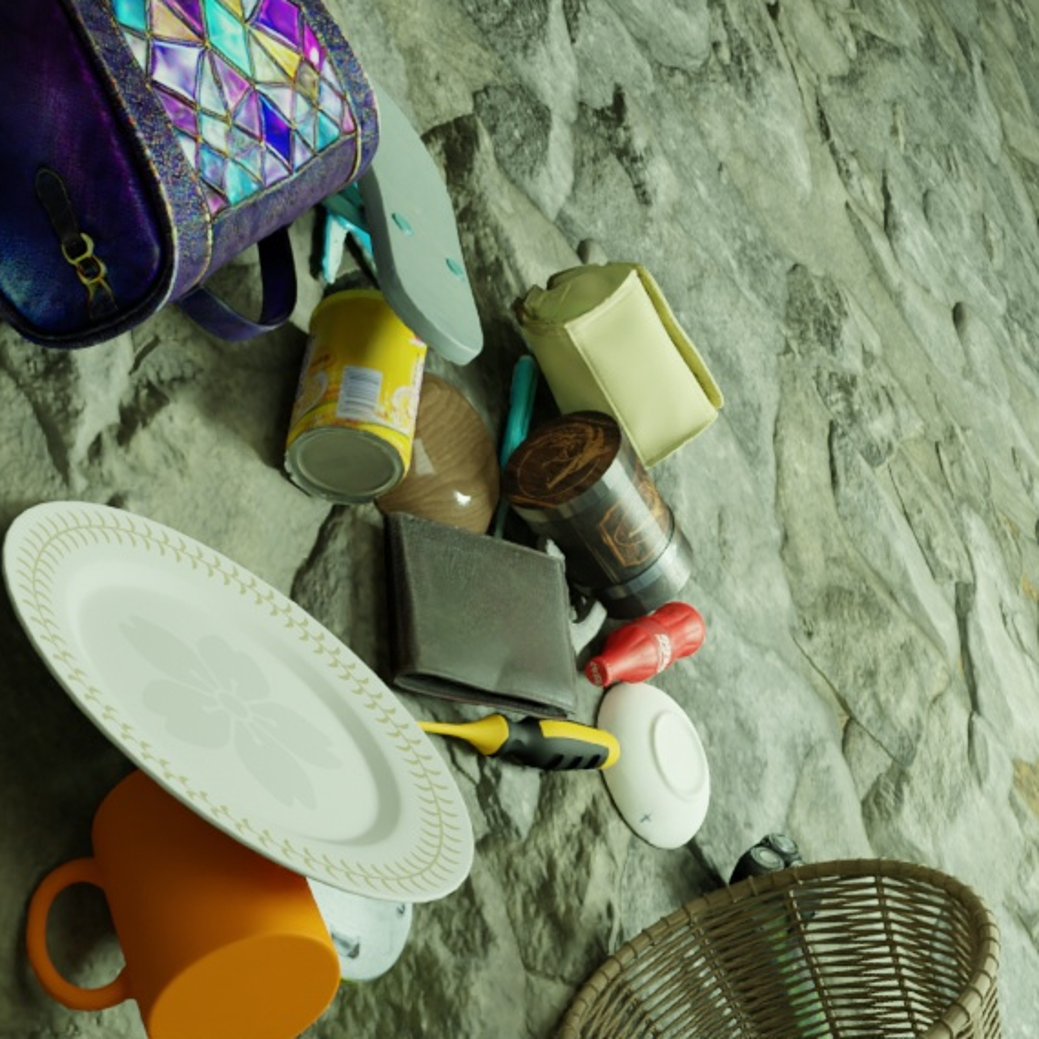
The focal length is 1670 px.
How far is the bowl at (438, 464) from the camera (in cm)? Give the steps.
Opposite edges: (439, 376), (386, 513)
Physical span ≈ 8.6 cm
Span in the image = √((439 − 386)² + (513 − 376)²) = 147 px
Depth = focal length × physical span ÷ span in the image = 1670 × 8.6 ÷ 147 = 97.7 cm
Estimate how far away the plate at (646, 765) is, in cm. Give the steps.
Opposite edges: (643, 682), (665, 849)
Physical span ≈ 10.4 cm
Span in the image = √((665 − 643)² + (849 − 682)²) = 168 px
Depth = focal length × physical span ÷ span in the image = 1670 × 10.4 ÷ 168 = 103.4 cm
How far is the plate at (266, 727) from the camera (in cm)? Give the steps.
Opposite edges: (17, 517), (462, 884)
Physical span ≈ 24.7 cm
Span in the image = √((462 − 17)² + (884 − 517)²) = 577 px
Depth = focal length × physical span ÷ span in the image = 1670 × 24.7 ÷ 577 = 71.5 cm
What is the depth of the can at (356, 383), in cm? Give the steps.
Opposite edges: (379, 290), (337, 503)
Physical span ≈ 11.8 cm
Span in the image = √((379 − 337)² + (503 − 290)²) = 217 px
Depth = focal length × physical span ÷ span in the image = 1670 × 11.8 ÷ 217 = 90.8 cm
